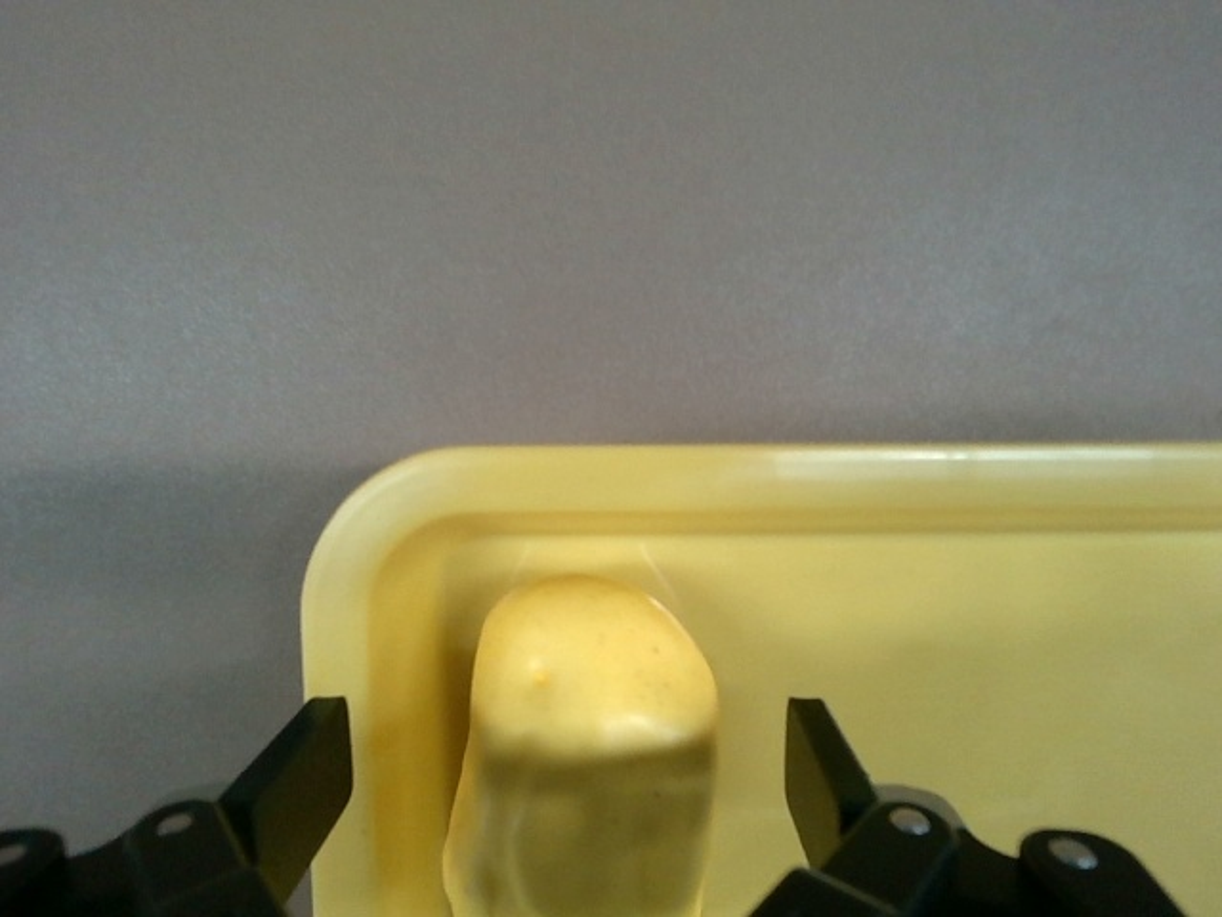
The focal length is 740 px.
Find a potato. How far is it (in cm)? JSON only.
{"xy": [594, 734], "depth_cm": 15.4}
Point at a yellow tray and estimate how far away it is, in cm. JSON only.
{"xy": [764, 480], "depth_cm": 17.1}
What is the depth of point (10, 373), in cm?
18.9
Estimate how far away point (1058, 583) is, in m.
0.19
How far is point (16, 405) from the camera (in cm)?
18.9
